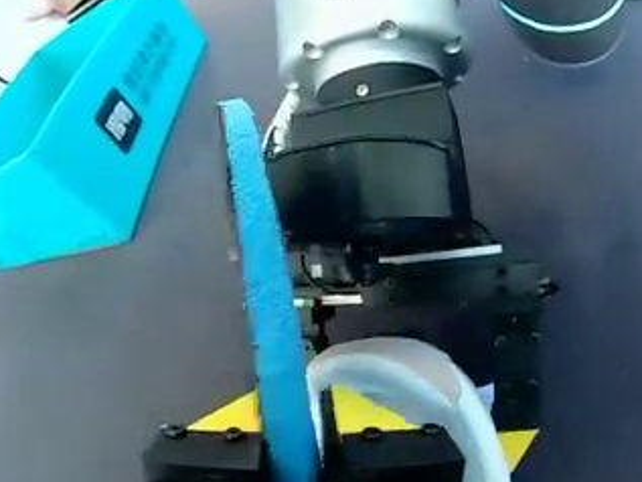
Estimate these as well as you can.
Q: Estimate the camera's range to pixel <359, 106>.
A: 15.9 cm
Q: Give me the depth of pixel <570, 195>.
A: 25.2 cm
Q: Tell me how far into the scene pixel <436, 94> sits, measured from the camera.
A: 15.0 cm
Q: If I'm looking through this camera, how far away is pixel <43, 11>?
A: 109.5 cm
Q: Depth difference? pixel <96, 308> vs. pixel <574, 420>.
A: 17.7 cm
Q: How much is the distance from pixel <96, 308> to pixel <574, 420>?
A: 39.0 cm
